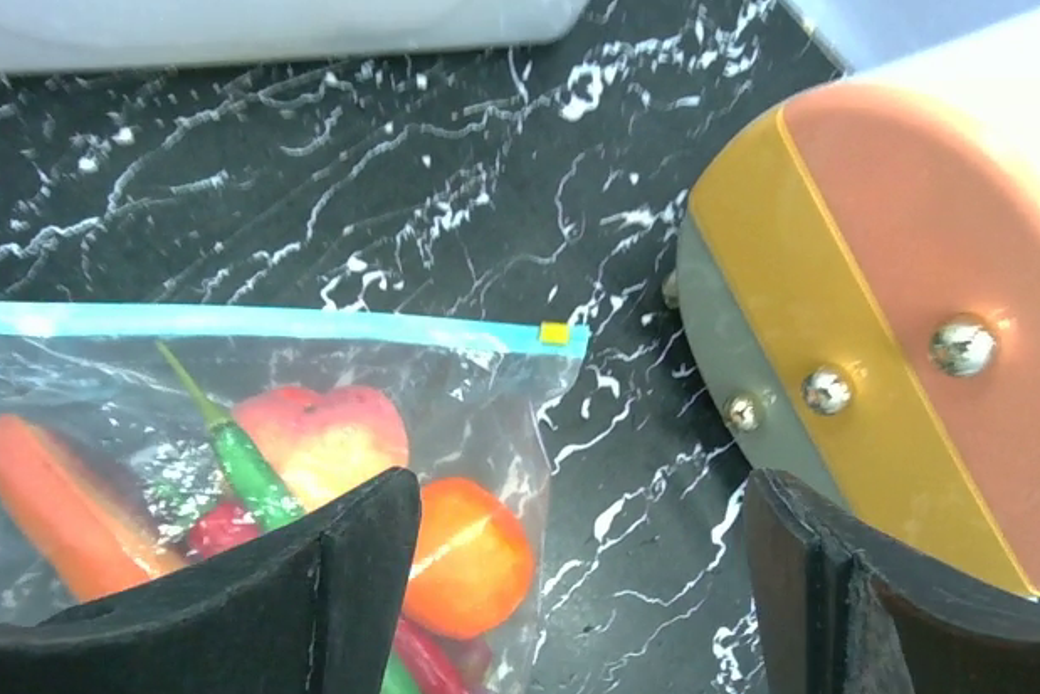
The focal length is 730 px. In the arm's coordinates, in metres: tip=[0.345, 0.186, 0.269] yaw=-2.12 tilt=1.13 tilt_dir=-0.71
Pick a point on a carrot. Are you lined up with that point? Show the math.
Carrot: pixel (78, 523)
Where the gripper would land if it went straight down: (466, 524)
Offset right in the picture ≈ -0.138 m
Offset up in the picture ≈ -0.001 m
Picture right, in the arm's axes = (cos(yaw), sin(yaw)) = (cos(-2.12), sin(-2.12)) = (-0.522, -0.853)
Picture up, in the arm's axes = (-sin(yaw), cos(yaw)) = (0.853, -0.522)
Move = offset right · picture right + offset up · picture up = -0.138 · (-0.522, -0.853) + (-0.001) · (0.853, -0.522) = (0.071, 0.118) m
Goal = tip + move = (0.345, 0.186) + (0.071, 0.118) = (0.416, 0.304) m
Distance to move = √(0.071² + 0.118²) = 0.138 m
Lined up (within 0.02 m)? 0.138 ≥ 0.02, so no
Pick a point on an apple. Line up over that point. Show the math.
Apple: pixel (330, 436)
Where the gripper would land if it went straight down: (466, 524)
Offset right in the picture ≈ -0.057 m
Offset up in the picture ≈ 0.038 m
Picture right, in the arm's axes = (cos(yaw), sin(yaw)) = (cos(-2.12), sin(-2.12)) = (-0.522, -0.853)
Picture up, in the arm's axes = (-sin(yaw), cos(yaw)) = (0.853, -0.522)
Move = offset right · picture right + offset up · picture up = -0.057 · (-0.522, -0.853) + 0.038 · (0.853, -0.522) = (0.062, 0.029) m
Goal = tip + move = (0.345, 0.186) + (0.062, 0.029) = (0.407, 0.215) m
Distance to move = √(0.062² + 0.029²) = 0.068 m
Already lined up (within 0.02 m)? 0.068 ≥ 0.02, so no
